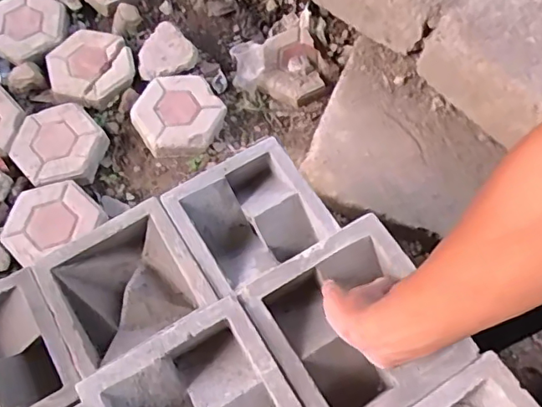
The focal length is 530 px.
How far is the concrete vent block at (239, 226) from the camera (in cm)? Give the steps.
Endpoints: (189, 249), (306, 181)
Actual span ~ 19.9 cm
Span in the image = sqrt((306 - 189)**2 + (249 - 181)**2) = 135 px
Depth = focal length * actual span / span in the image = 530 * 19.9 / 135 = 78.1 cm
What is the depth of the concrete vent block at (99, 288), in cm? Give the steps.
Endpoints: (56, 325), (187, 248)
Actual span ~ 21.1 cm
Span in the image = sqrt((187 - 56)**2 + (325 - 248)**2) = 152 px
Depth = focal length * actual span / span in the image = 530 * 21.1 / 152 = 73.6 cm
